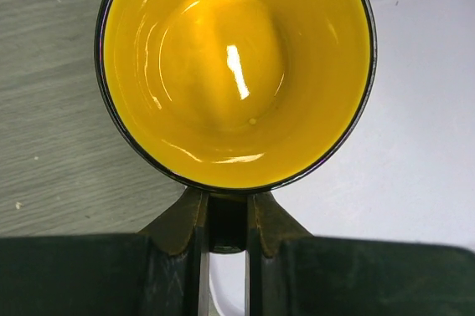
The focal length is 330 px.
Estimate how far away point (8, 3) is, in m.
0.203
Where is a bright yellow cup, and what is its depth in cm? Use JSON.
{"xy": [234, 48], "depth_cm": 12.9}
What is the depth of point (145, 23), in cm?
11.1
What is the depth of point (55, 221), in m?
0.220
